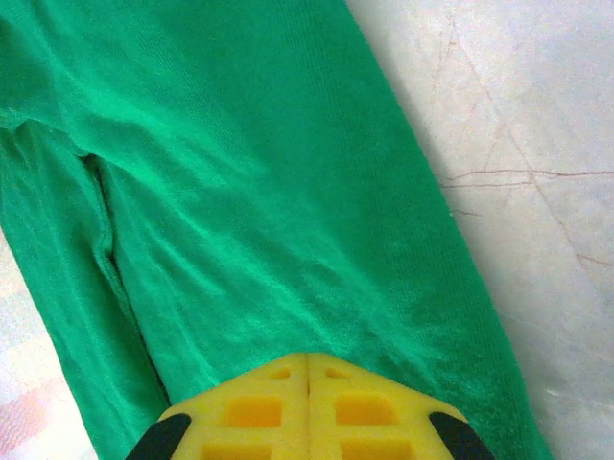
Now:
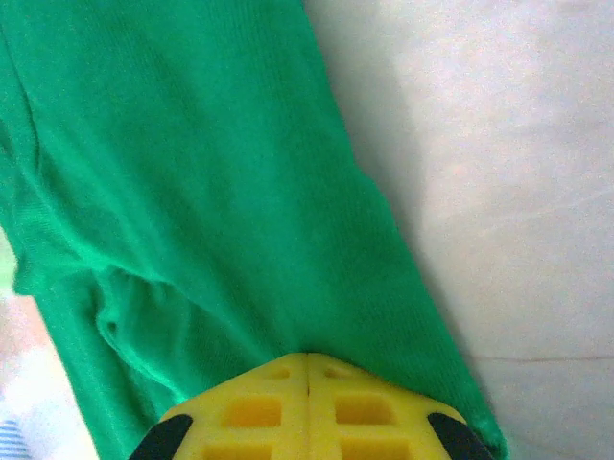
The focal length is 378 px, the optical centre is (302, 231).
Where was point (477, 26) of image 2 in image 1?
out of view
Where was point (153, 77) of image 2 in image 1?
out of view
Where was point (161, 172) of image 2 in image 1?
out of view
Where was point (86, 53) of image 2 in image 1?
out of view
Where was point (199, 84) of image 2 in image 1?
out of view
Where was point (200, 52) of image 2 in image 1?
out of view
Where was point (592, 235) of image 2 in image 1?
out of view
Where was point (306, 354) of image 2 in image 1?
on the gripper
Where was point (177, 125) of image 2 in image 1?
out of view
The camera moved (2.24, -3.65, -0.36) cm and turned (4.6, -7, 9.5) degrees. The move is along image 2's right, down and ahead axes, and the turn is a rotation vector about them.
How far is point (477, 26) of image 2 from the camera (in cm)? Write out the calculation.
In image 1: out of view, so can't triangulate
Depth by eye ≈ 5.2 cm
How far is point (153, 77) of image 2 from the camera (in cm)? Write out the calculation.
In image 1: out of view, so can't triangulate
Depth by eye ≈ 10.3 cm
